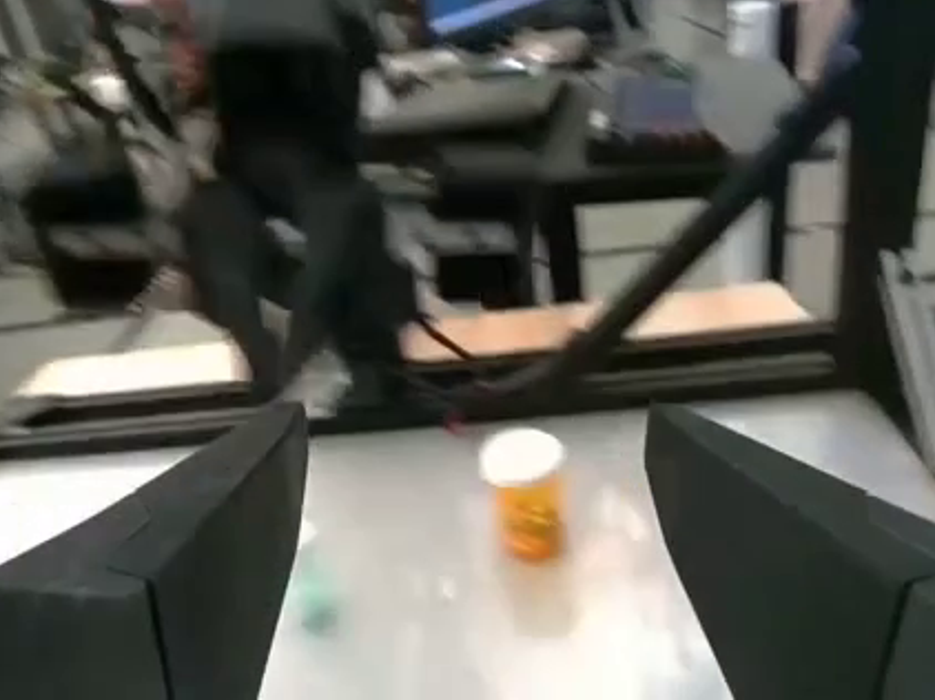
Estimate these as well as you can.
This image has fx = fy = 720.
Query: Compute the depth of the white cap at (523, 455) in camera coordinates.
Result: 408 millimeters
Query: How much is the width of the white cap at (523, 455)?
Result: 48 millimeters
